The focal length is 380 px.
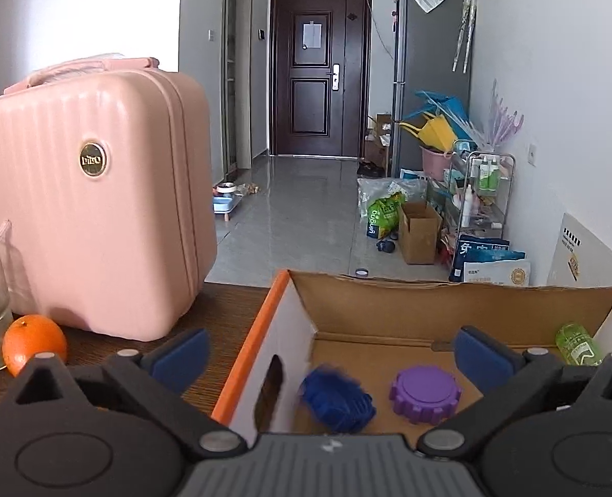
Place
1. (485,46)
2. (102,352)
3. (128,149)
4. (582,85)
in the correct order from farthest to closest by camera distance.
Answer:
(485,46)
(582,85)
(102,352)
(128,149)

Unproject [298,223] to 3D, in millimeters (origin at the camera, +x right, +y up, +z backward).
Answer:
(-55, 176, -2696)

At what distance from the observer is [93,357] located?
309 mm

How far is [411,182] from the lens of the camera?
2.49 metres

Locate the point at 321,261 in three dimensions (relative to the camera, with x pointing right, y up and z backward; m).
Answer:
(0.089, -0.075, -2.161)

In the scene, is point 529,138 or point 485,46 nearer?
point 529,138

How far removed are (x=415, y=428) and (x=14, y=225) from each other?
1.243ft

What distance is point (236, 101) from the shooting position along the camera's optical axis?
3618 millimetres

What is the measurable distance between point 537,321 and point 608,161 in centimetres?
95.4

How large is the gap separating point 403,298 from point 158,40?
100.91 inches

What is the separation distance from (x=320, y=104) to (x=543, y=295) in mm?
4353

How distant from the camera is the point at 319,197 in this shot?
321.5 centimetres

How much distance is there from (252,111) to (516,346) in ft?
12.64

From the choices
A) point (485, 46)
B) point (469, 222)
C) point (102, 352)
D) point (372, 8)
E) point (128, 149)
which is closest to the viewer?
point (128, 149)

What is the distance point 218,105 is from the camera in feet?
10.12

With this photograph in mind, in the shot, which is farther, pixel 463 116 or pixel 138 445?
pixel 463 116

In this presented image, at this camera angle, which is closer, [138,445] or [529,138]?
[138,445]

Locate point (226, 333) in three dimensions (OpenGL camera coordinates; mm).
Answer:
(-75, -80, -352)

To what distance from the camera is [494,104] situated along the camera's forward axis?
1933 mm

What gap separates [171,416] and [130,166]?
0.22 meters

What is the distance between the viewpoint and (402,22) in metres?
2.32

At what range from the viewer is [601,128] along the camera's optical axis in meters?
0.90

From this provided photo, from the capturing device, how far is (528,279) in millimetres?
1386
